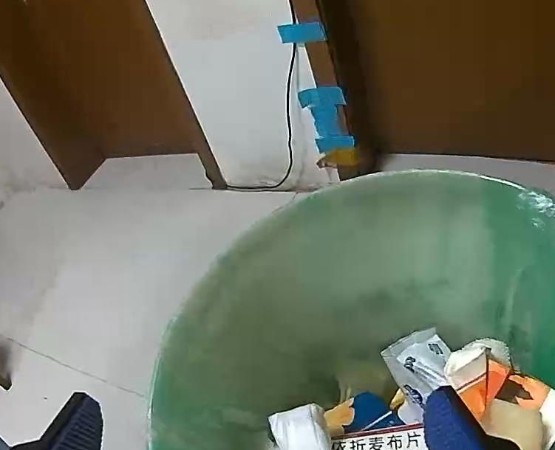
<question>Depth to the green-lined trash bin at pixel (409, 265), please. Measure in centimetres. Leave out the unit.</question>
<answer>30.1</answer>
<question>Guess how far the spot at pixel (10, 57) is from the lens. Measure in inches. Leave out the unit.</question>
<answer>64.2</answer>
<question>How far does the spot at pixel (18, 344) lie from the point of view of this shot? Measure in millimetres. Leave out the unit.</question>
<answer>1365</answer>
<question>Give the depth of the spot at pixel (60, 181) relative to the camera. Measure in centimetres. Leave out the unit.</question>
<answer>207.1</answer>
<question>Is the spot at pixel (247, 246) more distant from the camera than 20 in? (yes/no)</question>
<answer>No</answer>
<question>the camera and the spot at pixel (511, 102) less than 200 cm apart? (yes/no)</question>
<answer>Yes</answer>
